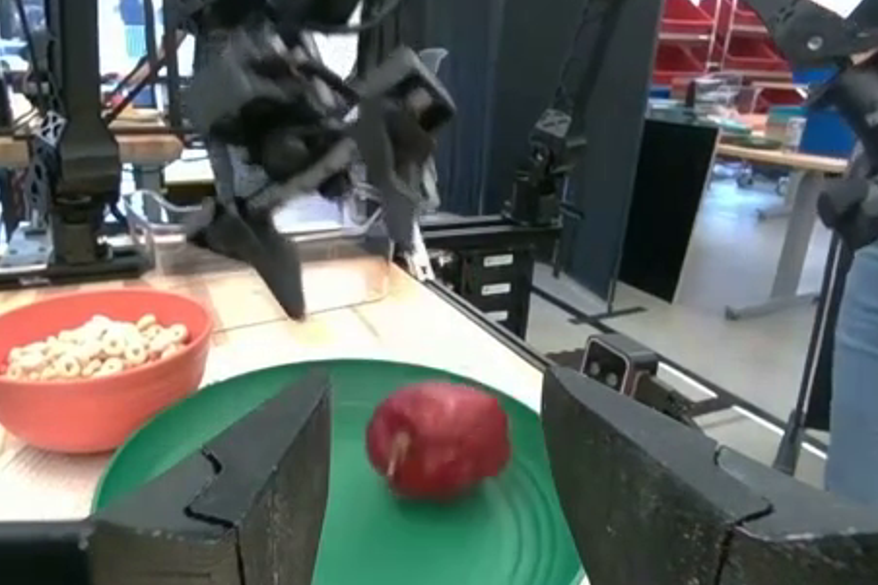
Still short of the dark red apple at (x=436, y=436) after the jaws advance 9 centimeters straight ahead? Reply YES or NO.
YES
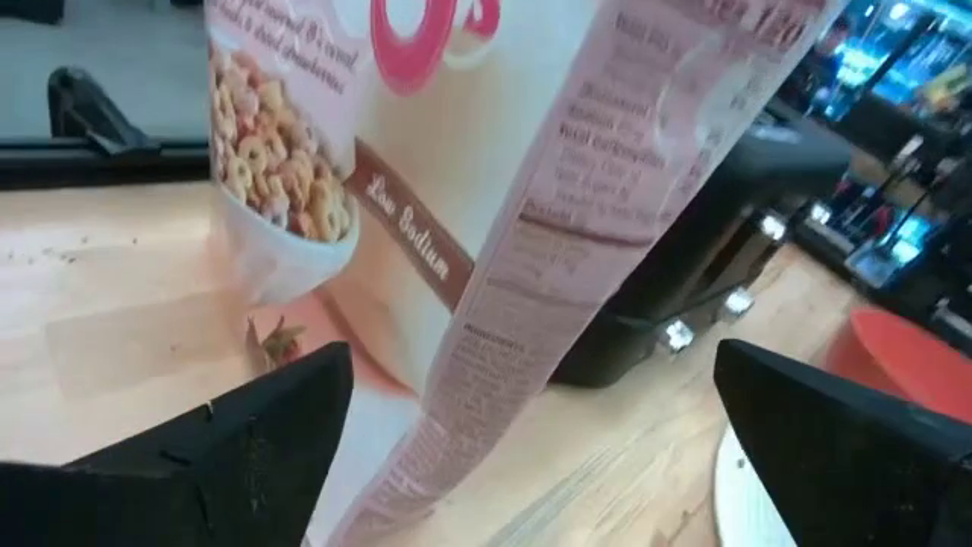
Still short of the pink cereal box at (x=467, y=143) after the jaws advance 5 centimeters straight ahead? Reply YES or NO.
NO
